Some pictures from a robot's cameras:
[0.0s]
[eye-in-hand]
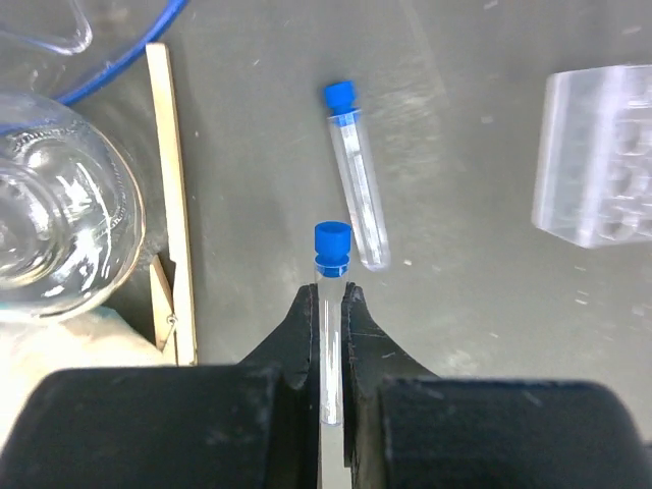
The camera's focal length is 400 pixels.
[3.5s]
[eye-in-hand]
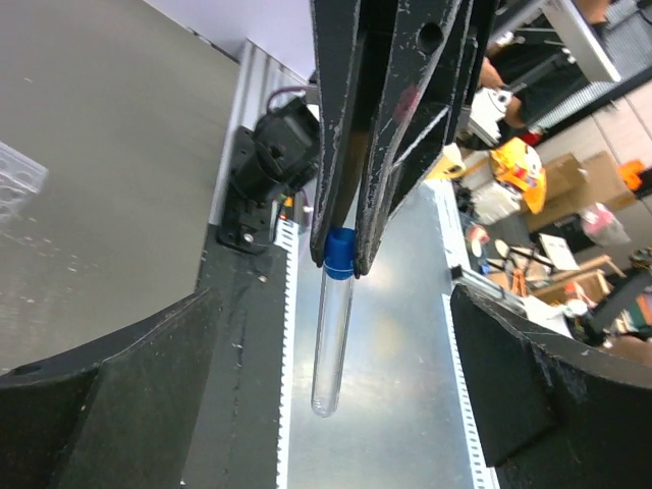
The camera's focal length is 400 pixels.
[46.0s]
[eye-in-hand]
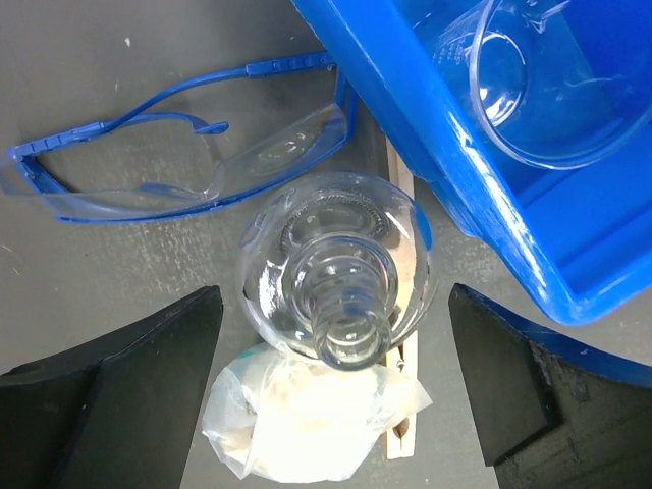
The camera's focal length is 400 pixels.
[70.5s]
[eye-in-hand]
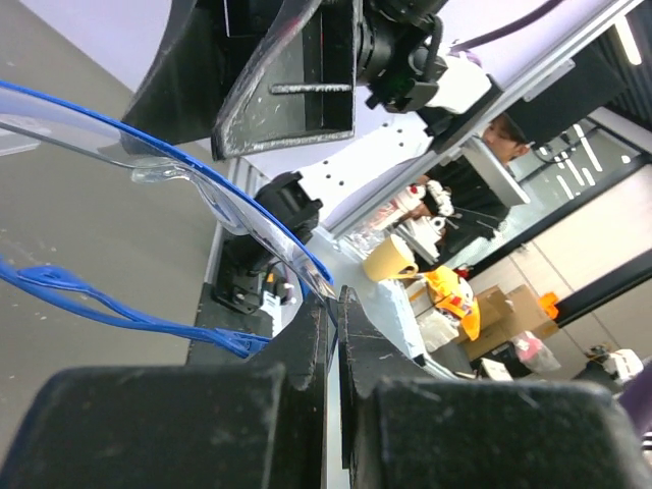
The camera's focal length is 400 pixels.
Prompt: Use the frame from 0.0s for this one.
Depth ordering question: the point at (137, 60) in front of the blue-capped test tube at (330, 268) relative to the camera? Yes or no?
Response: no

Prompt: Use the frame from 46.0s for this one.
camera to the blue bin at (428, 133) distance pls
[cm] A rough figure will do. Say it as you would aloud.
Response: ten centimetres

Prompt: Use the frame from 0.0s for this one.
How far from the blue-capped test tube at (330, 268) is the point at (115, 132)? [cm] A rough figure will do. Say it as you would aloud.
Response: eleven centimetres

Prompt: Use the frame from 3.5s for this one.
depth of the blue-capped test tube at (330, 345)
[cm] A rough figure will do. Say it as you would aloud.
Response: fifteen centimetres

